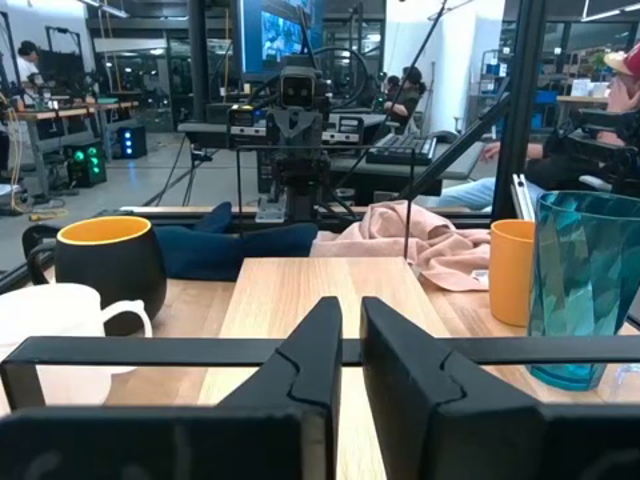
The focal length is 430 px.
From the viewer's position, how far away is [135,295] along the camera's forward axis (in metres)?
0.43

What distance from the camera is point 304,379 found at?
0.07m

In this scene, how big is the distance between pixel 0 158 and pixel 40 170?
1.231ft

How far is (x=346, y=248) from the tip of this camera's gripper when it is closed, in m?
0.49

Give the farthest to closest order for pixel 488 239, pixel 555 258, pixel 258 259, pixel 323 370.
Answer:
pixel 488 239 → pixel 258 259 → pixel 555 258 → pixel 323 370

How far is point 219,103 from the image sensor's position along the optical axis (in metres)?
1.23

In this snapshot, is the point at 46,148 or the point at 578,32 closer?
the point at 46,148

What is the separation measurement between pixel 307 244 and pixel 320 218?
0.20 metres

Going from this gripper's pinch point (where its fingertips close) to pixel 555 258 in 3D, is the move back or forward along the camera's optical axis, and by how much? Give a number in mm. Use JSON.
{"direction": "forward", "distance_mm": 246}

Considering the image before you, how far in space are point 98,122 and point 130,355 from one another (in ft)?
18.76

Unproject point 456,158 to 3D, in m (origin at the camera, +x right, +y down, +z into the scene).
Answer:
(0.244, -0.146, 0.776)

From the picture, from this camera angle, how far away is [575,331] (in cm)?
36.2

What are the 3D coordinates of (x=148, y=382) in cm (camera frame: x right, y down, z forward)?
(-15.4, 12.7, 38.1)

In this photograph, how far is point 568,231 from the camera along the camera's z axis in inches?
13.34

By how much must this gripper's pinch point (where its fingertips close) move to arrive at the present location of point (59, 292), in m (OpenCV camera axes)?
(-0.218, 0.022, 0.231)

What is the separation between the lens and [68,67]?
4.50 metres

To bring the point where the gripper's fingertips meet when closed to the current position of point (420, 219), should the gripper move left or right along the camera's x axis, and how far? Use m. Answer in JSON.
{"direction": "right", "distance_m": 0.151}

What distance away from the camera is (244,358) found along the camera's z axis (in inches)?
4.16

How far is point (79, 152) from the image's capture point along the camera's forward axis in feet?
15.23

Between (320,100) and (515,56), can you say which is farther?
(515,56)

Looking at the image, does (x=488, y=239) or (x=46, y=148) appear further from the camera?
(x=46, y=148)

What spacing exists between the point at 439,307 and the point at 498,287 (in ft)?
0.24

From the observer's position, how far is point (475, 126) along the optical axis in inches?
29.67

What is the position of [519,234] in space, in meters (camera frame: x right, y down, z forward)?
(0.229, -0.007, 0.501)

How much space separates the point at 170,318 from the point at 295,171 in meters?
0.34

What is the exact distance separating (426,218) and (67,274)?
1.657 feet

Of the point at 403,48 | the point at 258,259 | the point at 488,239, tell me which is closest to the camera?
the point at 258,259
